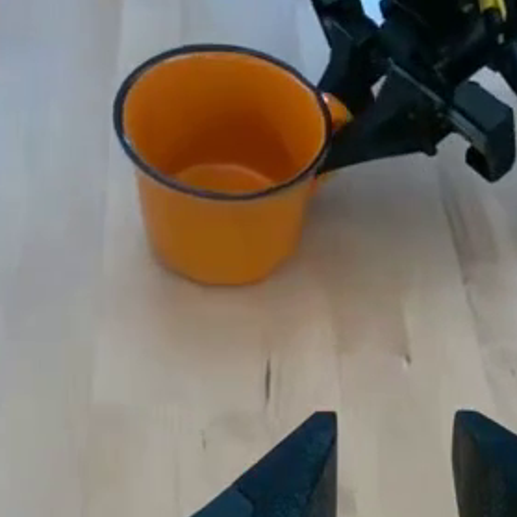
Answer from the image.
Ignore everything else; how wide is the orange mug at (226,125) in m? Answer in a sentence.
To fit around the orange mug at (226,125), the fingers should spread 0.110 m.
Find the distance between the orange mug at (226,125) and the camera. Report lengths in m. Answer in a sentence.
In camera coordinates, the orange mug at (226,125) has a depth of 0.384 m.
